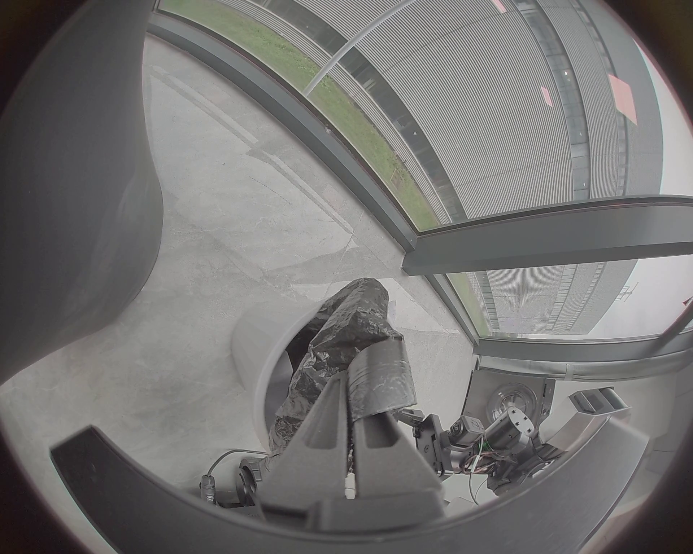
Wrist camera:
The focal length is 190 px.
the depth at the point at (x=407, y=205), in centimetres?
62 cm
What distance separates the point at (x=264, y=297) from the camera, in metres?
0.37 m
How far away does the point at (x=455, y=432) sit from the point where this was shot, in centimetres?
17 cm
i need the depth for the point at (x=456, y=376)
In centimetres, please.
118 cm
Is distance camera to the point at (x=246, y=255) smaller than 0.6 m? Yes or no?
yes
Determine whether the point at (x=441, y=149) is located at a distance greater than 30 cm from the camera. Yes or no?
yes
